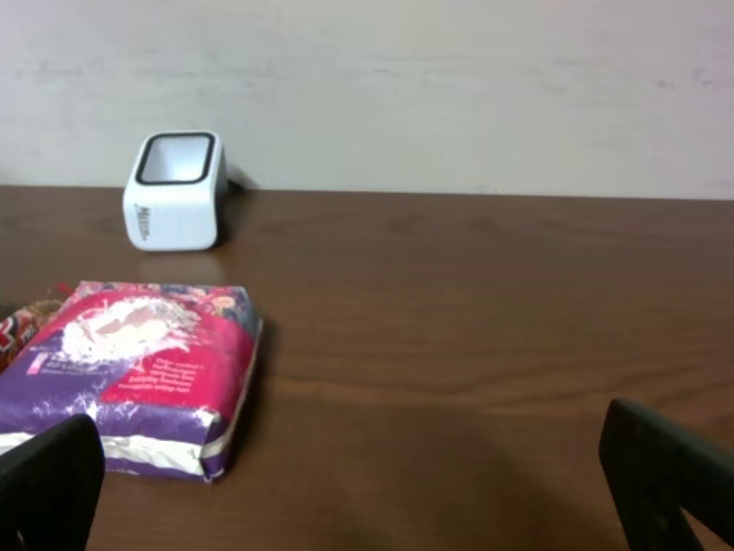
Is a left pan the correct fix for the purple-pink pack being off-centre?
yes
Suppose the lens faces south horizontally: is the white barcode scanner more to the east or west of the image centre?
east
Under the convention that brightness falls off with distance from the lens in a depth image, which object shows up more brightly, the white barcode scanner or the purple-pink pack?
the purple-pink pack
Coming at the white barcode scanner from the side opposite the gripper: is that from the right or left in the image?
left
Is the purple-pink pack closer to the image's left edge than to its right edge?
yes
